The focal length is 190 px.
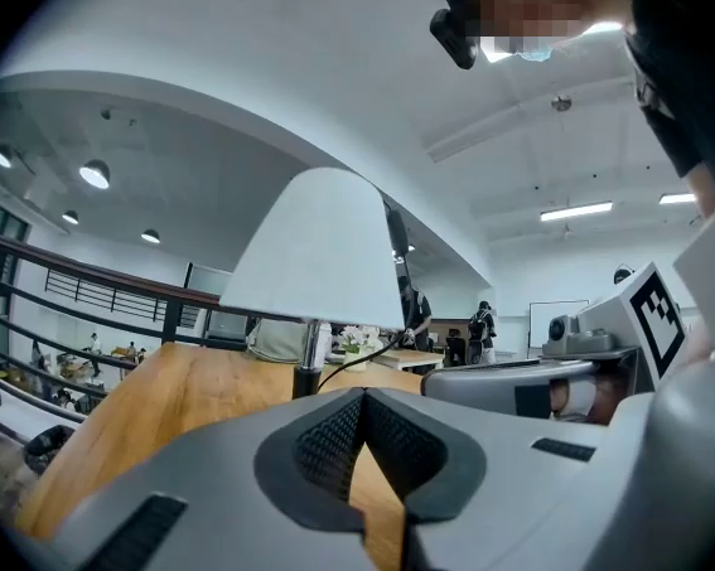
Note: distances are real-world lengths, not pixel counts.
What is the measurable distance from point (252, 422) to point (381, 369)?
2.941ft

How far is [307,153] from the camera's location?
1286 millimetres

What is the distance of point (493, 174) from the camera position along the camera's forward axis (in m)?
2.311

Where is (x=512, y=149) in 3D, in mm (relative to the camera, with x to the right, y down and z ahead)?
(2069, -1904, 1813)

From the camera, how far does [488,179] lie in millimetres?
2424

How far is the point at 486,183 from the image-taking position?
98.77 inches

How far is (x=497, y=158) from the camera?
6.662 feet

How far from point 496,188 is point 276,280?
3.736m

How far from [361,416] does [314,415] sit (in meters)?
0.036

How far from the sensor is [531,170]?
1978mm

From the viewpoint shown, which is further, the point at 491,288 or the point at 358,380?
the point at 491,288

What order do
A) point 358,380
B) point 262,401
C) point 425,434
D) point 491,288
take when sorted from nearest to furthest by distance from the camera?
point 425,434
point 262,401
point 358,380
point 491,288

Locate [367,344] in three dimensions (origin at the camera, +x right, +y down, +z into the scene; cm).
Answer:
(4.2, 25.4, 78.9)

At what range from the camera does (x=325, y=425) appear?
6.7 centimetres

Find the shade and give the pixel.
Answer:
[314, 255]

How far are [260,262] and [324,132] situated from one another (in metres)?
1.628

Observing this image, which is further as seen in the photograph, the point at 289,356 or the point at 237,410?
the point at 289,356

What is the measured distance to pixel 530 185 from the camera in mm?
2228
